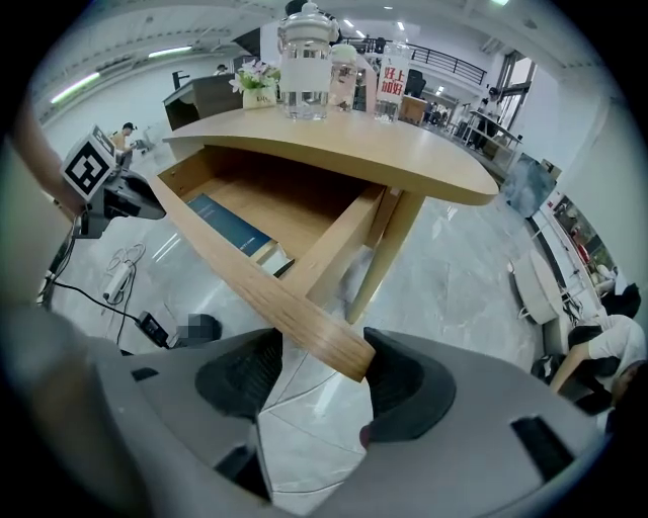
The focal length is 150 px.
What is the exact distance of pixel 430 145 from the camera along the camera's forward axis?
7.01 inches

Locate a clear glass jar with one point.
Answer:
(305, 60)

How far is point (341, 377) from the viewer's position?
14.08 inches

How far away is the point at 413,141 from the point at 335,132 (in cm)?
12.0

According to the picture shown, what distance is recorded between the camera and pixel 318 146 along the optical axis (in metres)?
0.10

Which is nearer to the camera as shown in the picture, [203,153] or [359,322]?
[203,153]

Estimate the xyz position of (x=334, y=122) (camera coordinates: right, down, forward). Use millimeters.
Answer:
(16, -195, 183)

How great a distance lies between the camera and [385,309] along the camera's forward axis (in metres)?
0.48

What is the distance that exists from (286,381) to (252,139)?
20.23 inches

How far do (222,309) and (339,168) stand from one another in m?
0.54

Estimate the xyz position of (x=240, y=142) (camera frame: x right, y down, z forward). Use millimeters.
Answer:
(-92, -125, 133)

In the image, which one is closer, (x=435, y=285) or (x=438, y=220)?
(x=435, y=285)

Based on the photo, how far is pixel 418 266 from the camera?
1.909 ft

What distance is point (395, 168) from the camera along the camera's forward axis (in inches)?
3.58

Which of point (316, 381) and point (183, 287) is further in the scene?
point (183, 287)

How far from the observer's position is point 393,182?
0.10m

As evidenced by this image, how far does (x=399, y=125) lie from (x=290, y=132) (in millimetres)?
296

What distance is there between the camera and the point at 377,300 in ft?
1.62
